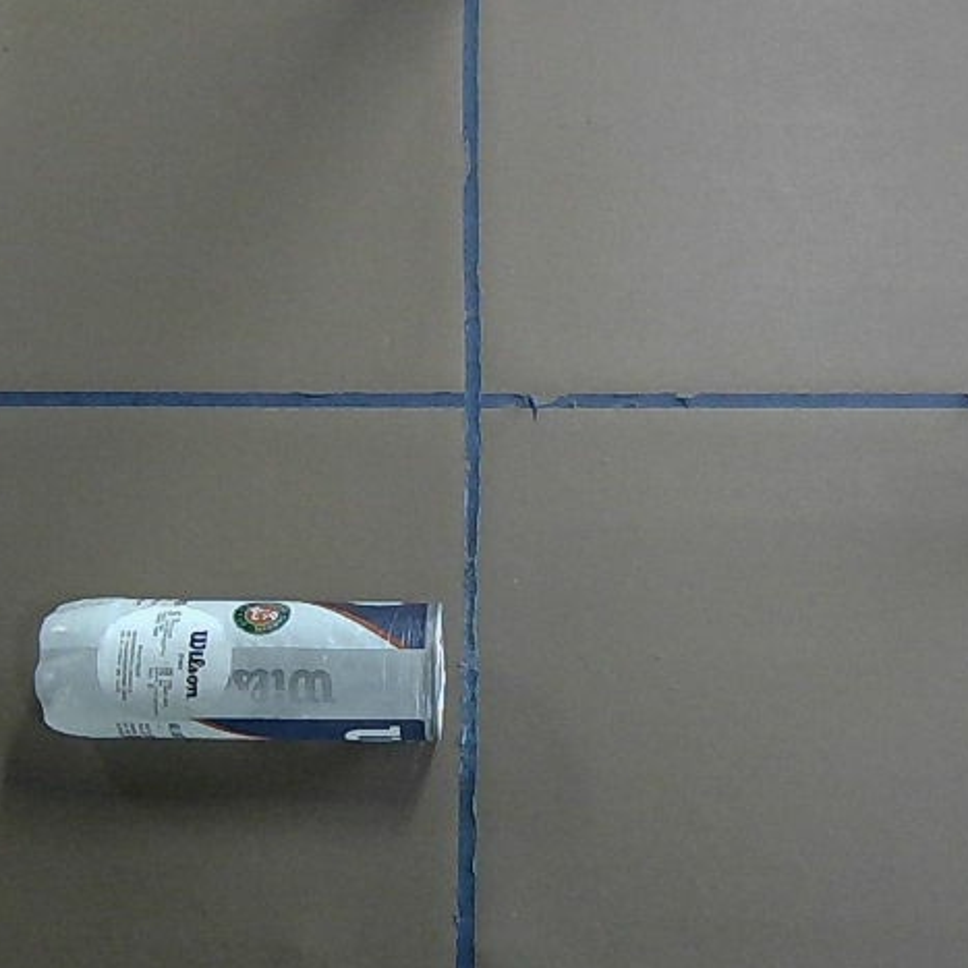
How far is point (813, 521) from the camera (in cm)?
86.6
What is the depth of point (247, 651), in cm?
76.4
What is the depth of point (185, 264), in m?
0.934
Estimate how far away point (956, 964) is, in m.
0.782
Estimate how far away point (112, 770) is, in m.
0.816
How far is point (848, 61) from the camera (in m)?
0.988
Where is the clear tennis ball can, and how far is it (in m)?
(108, 666), 0.762 m
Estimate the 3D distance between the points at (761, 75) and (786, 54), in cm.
2.3
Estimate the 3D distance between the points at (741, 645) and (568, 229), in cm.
29.9
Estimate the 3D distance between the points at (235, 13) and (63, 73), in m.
0.124
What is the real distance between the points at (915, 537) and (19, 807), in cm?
54.0
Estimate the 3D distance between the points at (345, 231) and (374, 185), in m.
0.040
